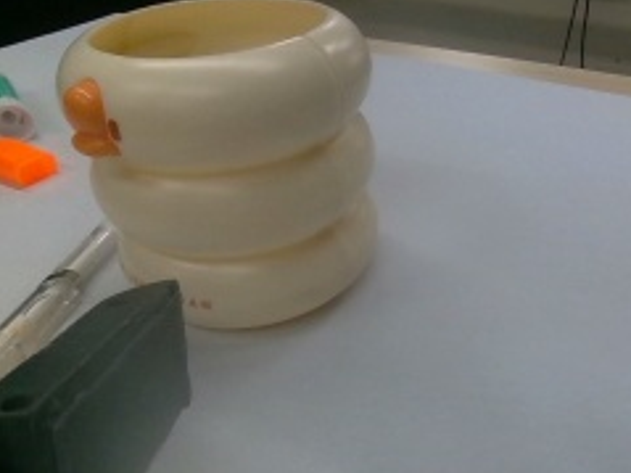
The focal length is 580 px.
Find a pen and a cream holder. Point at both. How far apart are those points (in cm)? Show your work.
Pen: at (19, 336), depth ≈ 20.3 cm
Cream holder: at (215, 85), depth ≈ 15.7 cm
Difference across the image ≈ 11.2 cm
Depth difference = 20.3 - 15.7 = 4.6 cm
Total distance = sqrt(difference across the image^2 + depth difference^2) = sqrt(11.2^2 + 4.6^2) = 12.1 cm
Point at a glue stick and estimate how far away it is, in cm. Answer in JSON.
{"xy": [9, 117], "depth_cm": 35.1}
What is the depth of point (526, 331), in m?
0.21
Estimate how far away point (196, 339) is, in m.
0.21
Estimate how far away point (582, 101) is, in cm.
37.4
